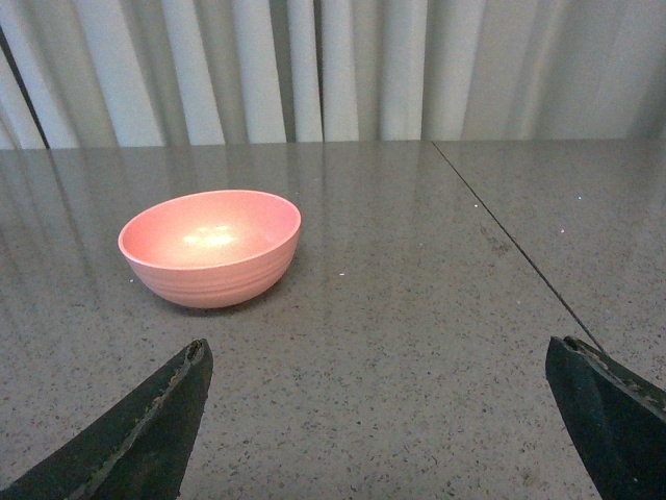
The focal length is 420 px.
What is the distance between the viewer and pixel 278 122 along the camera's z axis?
70.8cm

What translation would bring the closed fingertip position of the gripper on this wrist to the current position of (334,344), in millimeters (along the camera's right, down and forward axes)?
(-7, 38, 180)

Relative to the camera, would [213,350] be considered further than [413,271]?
No

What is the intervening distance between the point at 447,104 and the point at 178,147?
0.47 metres

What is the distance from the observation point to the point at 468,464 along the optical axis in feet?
0.67

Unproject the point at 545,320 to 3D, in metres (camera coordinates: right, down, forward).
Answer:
(0.154, 0.047, 0.299)

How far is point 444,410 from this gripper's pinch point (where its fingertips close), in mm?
156

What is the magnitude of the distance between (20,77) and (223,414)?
2.462ft

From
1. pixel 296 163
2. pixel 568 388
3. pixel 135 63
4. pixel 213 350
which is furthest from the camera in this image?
pixel 135 63

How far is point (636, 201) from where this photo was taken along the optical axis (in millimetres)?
481

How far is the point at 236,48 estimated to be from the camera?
66.2 centimetres

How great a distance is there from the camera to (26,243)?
413mm

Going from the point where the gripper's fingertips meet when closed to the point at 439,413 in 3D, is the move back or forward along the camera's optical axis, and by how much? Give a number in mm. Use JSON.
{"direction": "forward", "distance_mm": 129}

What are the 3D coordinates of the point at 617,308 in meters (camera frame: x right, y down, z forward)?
(0.214, 0.041, 0.309)

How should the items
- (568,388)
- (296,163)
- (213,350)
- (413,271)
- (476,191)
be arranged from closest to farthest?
1. (568,388)
2. (213,350)
3. (413,271)
4. (476,191)
5. (296,163)

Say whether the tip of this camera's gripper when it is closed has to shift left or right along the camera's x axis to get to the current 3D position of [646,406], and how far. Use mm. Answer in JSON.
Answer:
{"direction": "right", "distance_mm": 47}

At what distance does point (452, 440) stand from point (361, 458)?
0.160ft

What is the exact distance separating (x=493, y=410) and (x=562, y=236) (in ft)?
0.82

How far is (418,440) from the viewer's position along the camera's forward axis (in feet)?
0.71

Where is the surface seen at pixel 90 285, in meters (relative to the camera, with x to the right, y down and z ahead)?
(-0.204, 0.026, 0.345)

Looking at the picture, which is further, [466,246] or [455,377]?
[466,246]

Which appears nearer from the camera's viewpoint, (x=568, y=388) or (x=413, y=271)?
(x=568, y=388)

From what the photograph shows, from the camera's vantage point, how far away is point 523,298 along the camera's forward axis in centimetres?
32.1

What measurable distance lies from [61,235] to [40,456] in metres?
0.28

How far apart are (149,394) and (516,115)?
0.79m

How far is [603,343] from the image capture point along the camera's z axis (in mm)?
277

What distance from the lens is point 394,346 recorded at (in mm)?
277
